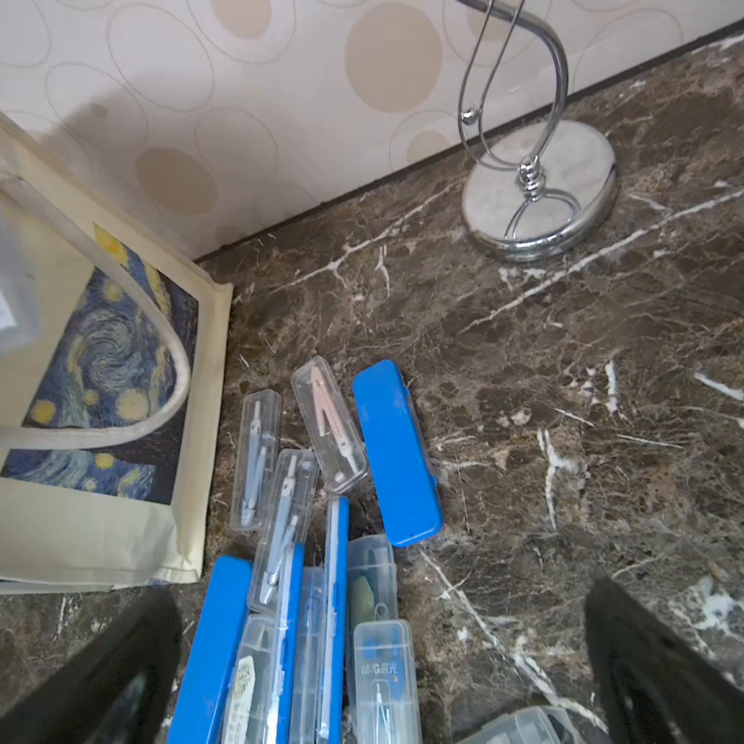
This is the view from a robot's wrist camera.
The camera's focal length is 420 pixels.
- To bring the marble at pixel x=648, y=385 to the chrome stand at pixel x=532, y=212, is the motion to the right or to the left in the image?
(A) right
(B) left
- B
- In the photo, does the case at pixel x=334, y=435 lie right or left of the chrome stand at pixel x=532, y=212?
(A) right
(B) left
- B
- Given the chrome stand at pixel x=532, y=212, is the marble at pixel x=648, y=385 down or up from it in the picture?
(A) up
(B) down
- B
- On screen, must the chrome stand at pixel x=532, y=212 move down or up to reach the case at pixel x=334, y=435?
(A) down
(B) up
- A
